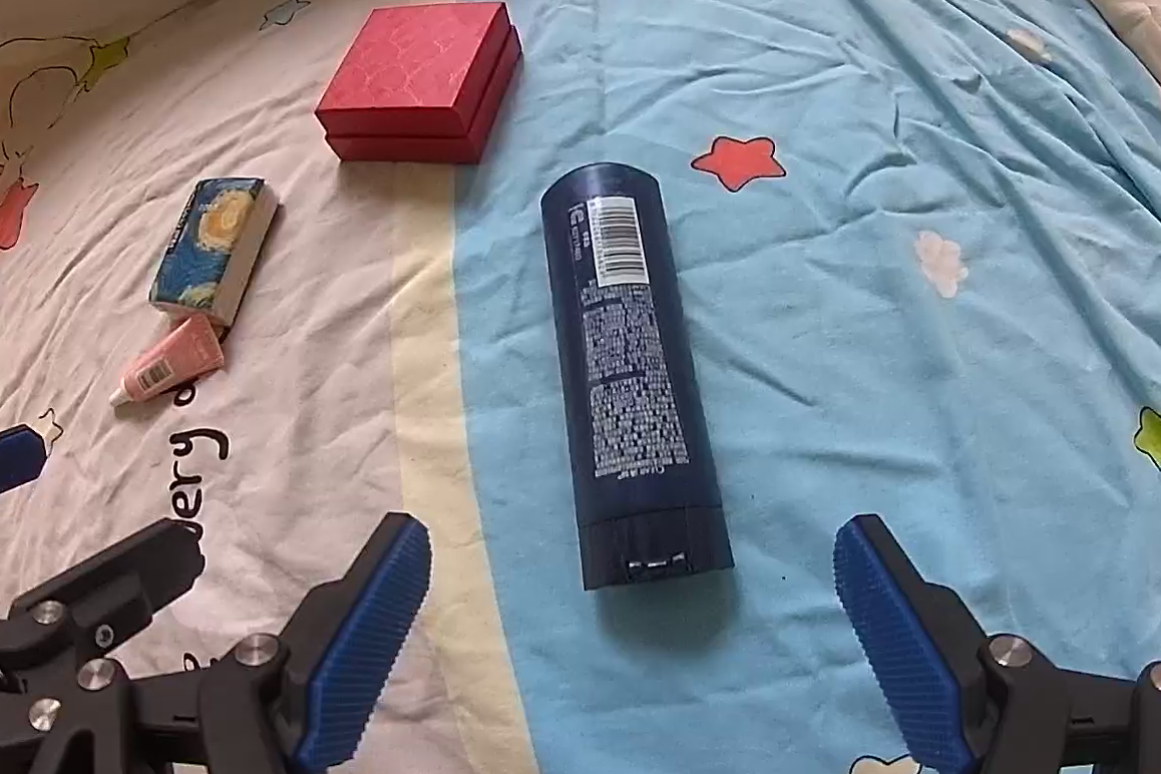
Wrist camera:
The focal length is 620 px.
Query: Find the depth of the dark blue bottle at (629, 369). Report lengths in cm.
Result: 17.5 cm or so.
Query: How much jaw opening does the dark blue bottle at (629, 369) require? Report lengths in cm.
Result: Roughly 4.0 cm.
